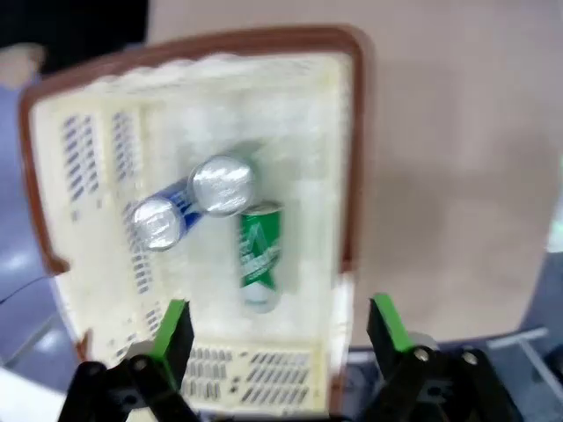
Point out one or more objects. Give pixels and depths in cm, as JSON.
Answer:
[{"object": "green can", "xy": [261, 255], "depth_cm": 36.2}]

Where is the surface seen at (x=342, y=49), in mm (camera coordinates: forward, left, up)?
(150, -33, 88)

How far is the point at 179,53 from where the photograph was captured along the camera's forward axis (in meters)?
0.159

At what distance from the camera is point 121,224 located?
33.5 cm

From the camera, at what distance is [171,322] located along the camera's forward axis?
0.118m

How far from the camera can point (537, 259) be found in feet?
1.261

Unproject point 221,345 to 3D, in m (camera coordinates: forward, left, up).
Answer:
(0.456, 0.090, -0.196)

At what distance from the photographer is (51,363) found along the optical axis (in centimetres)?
187.4

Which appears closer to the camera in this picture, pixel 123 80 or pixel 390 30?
pixel 123 80

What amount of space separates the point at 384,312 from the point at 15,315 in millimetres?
2710

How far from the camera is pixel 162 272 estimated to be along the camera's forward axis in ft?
1.441

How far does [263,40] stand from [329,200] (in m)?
0.253

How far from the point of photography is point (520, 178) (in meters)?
0.350

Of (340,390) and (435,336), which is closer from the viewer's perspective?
(340,390)

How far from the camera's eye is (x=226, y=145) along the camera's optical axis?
14.83 inches

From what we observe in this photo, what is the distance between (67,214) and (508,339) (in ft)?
6.894

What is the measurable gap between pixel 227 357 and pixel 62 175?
334 millimetres

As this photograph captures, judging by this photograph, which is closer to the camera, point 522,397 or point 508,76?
point 508,76
